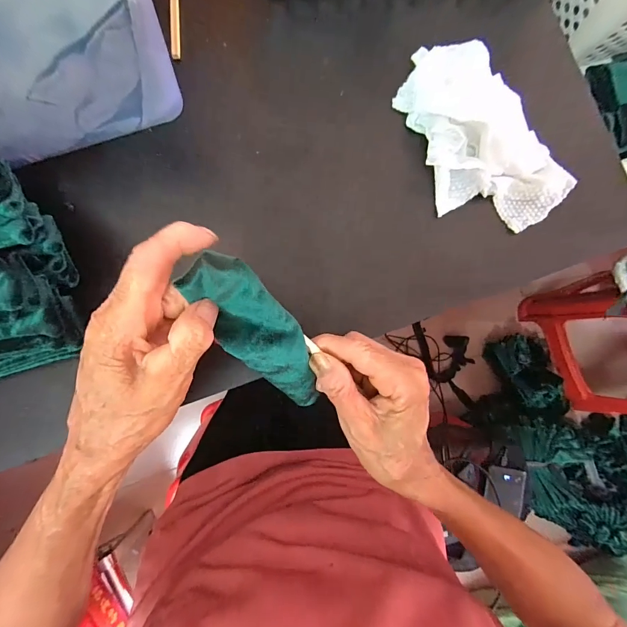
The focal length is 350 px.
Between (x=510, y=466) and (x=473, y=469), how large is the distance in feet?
0.228

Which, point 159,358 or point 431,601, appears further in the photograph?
point 431,601

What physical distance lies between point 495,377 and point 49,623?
3.411 ft

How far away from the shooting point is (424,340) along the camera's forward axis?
3.415ft

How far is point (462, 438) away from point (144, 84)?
71.7 cm

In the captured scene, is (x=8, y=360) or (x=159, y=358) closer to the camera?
(x=159, y=358)

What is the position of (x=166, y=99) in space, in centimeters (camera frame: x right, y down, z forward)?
(-11.2, -16.4, 26.9)

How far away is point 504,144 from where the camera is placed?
0.270m

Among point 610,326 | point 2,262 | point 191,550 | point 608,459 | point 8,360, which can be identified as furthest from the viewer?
point 610,326

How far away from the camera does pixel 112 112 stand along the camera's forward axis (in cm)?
25.6

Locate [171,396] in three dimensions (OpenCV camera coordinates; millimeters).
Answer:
(-73, 42, 180)

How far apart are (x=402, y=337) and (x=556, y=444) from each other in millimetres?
445

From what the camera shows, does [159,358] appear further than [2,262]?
No

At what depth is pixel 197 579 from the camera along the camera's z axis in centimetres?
29.1

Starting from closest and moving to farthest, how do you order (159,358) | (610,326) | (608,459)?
(159,358) < (608,459) < (610,326)

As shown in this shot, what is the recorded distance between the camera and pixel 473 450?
666 millimetres

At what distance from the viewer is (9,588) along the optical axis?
216 mm

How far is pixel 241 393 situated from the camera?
51.6cm

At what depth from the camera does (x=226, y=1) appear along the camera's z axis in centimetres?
30.5

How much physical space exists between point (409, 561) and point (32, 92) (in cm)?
45.8

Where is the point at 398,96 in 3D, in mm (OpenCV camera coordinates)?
(70, -180, 291)

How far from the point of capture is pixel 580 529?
86.7cm

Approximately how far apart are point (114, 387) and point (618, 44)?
59.2 cm
